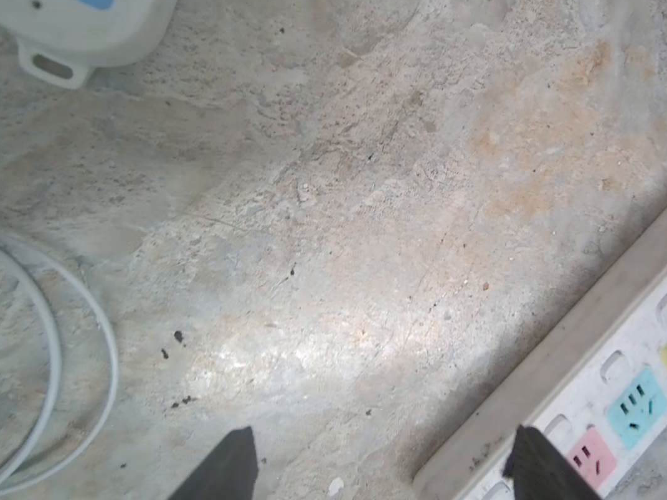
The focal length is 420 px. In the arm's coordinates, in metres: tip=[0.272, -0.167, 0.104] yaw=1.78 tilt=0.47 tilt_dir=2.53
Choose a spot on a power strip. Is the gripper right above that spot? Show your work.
Power strip: at (619, 366)
Spot straight below the gripper: (313, 296)
Gap right in the image ≈ 0.148 m
Gap up in the image ≈ -0.045 m
Image right, in the arm's axes = (cos(yaw), sin(yaw)) = (cos(1.78), sin(1.78)) = (-0.208, 0.978)
Image up, in the arm's axes = (-sin(yaw), cos(yaw)) = (-0.978, -0.208)
Move = gap right * image right + gap up * image up = 0.148 * (-0.208, 0.978) + (-0.045) * (-0.978, -0.208) = (0.013, 0.154) m
Target = tip + move = (0.272, -0.167) + (0.013, 0.154) = (0.285, -0.013) m
Distance to move = sqrt(0.013^2 + 0.154^2) = 0.155 m
Lined up (within 0.02 m)? 0.155 >= 0.02, so no
